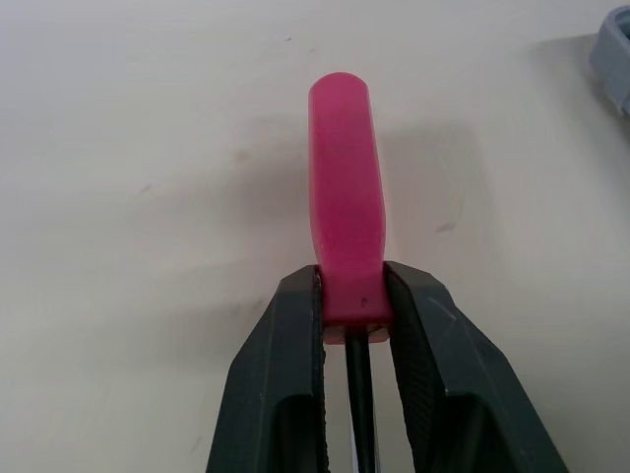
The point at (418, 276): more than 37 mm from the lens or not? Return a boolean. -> true
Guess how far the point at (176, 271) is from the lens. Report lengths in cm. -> 13.2 cm
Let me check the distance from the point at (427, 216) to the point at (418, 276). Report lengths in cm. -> 5.7 cm
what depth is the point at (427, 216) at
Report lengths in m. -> 0.137 m
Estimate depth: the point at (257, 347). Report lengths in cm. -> 6.8 cm
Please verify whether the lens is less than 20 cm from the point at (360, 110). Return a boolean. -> true
